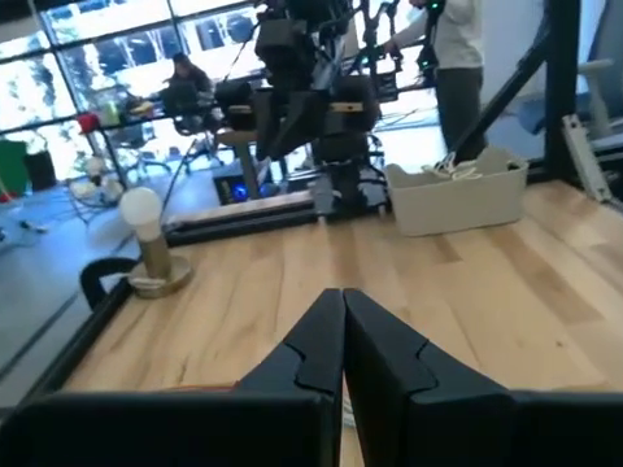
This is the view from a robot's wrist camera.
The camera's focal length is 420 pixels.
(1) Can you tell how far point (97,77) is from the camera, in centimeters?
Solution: 411.9 centimeters
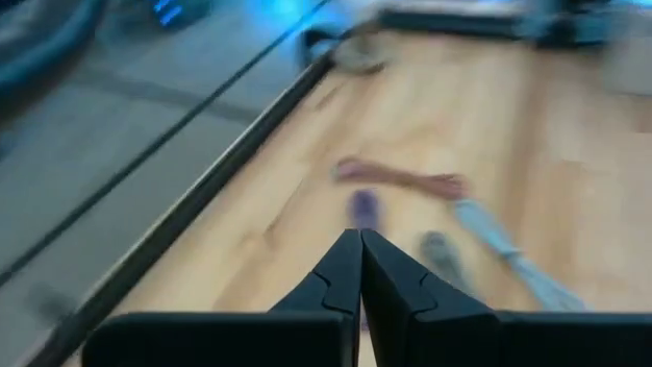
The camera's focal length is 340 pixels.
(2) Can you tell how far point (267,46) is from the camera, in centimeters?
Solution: 279.8 centimeters
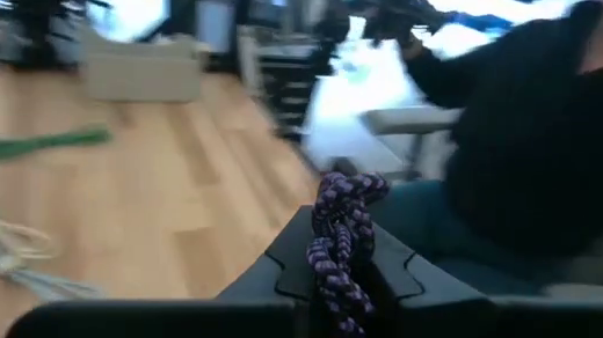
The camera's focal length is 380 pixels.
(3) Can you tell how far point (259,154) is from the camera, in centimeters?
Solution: 59.6 centimeters
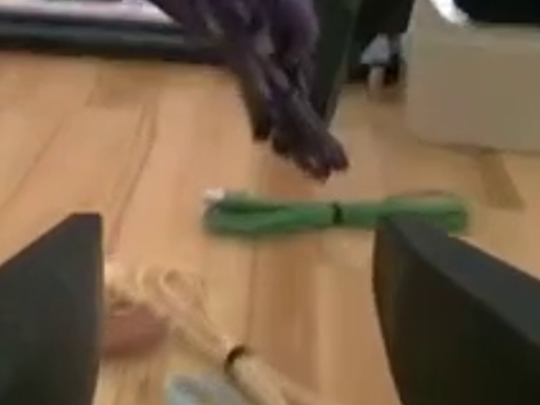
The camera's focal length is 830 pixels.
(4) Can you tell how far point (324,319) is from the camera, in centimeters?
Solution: 42.3 centimeters
